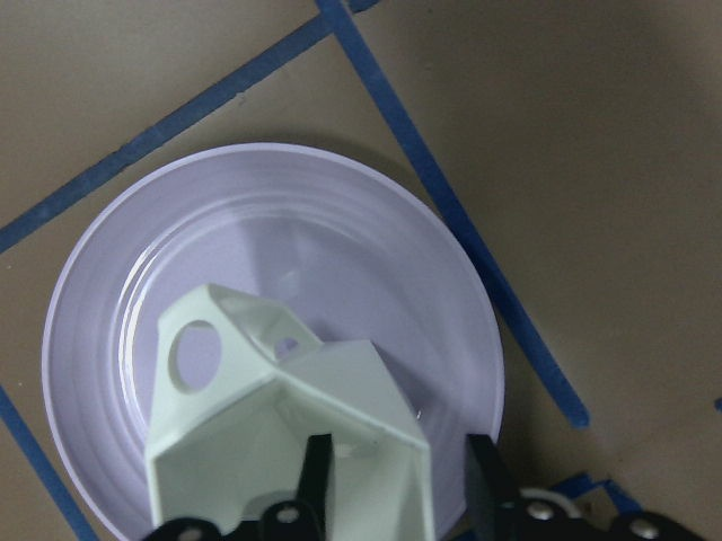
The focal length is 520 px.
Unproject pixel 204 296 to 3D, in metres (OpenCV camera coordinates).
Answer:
(-0.048, 0.008, 0.157)

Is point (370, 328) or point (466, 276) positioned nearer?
point (466, 276)

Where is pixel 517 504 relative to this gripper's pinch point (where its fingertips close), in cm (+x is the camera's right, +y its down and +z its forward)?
(2.2, -0.6, -4.5)

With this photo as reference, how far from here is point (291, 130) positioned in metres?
0.23

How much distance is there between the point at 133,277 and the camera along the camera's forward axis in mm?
239

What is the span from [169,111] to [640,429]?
10.14 inches

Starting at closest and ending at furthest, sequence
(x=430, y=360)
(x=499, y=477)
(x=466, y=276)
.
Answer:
(x=499, y=477)
(x=466, y=276)
(x=430, y=360)

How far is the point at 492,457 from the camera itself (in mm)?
140

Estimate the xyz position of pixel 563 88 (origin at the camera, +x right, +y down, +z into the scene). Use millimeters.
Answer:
(85, -78, 224)

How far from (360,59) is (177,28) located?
8.4 cm

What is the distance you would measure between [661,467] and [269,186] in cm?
21.6

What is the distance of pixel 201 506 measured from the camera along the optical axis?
155 millimetres

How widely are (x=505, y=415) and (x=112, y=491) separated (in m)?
0.18

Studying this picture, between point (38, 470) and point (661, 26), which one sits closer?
point (661, 26)

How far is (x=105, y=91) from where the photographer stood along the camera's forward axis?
240 millimetres

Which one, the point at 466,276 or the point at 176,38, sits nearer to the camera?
the point at 466,276

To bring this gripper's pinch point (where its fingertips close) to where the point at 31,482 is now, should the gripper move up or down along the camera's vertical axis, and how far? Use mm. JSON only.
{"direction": "down", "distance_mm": 49}

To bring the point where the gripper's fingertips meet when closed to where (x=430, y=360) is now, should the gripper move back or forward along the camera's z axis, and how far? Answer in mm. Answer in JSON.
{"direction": "forward", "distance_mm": 74}

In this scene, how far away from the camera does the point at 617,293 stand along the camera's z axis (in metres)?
0.23

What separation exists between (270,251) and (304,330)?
39 millimetres

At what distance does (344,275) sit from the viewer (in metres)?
0.23

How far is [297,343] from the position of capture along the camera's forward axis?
225 millimetres

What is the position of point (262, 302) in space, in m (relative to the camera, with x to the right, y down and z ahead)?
(-0.039, 0.012, 0.194)

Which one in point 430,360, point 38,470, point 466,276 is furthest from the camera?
point 38,470

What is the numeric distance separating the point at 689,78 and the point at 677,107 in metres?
0.01

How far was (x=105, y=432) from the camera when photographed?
243 millimetres

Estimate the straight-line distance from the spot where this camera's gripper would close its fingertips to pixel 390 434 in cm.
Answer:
2.0
